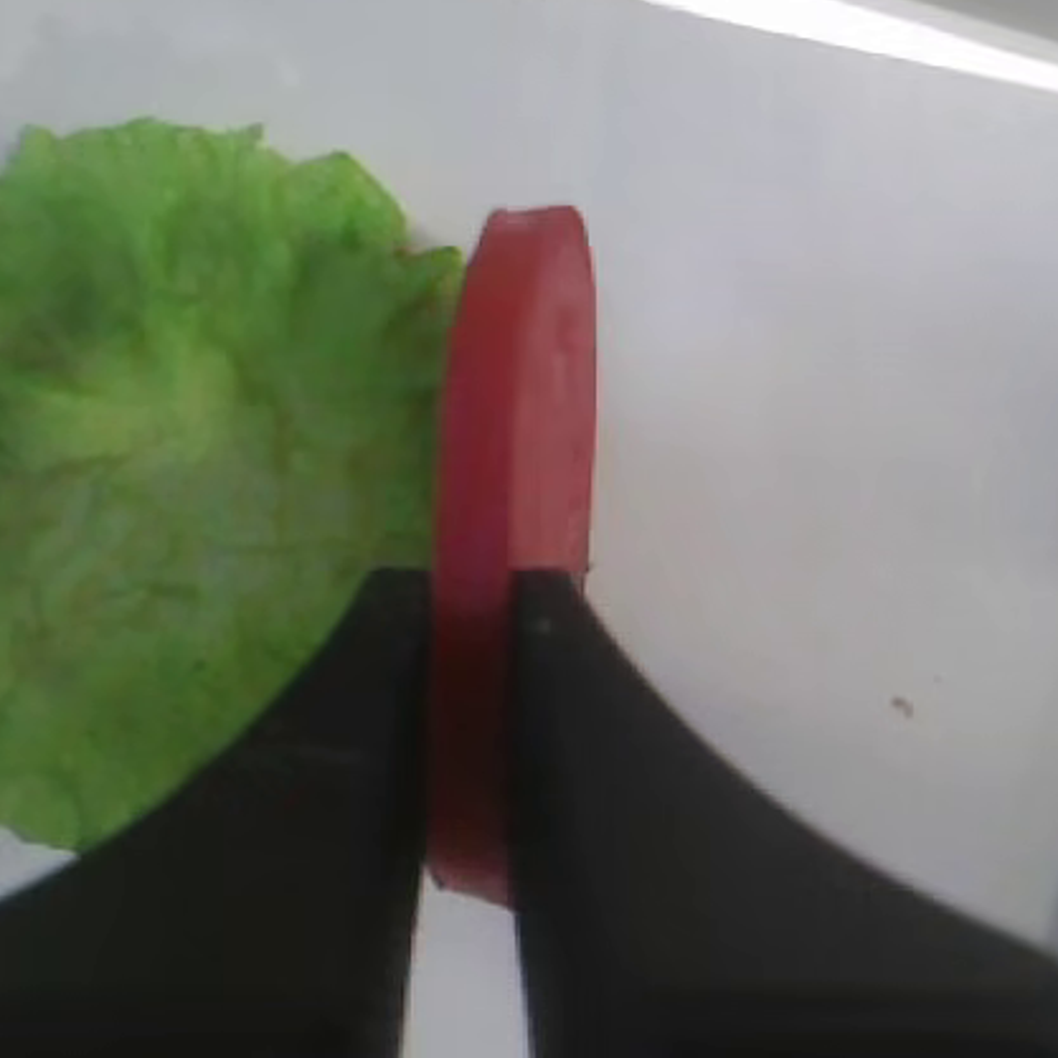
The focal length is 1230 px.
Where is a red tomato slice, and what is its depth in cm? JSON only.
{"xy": [511, 475], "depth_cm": 11.3}
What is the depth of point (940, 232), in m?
0.199
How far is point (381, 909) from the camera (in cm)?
7.3
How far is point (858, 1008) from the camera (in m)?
0.051
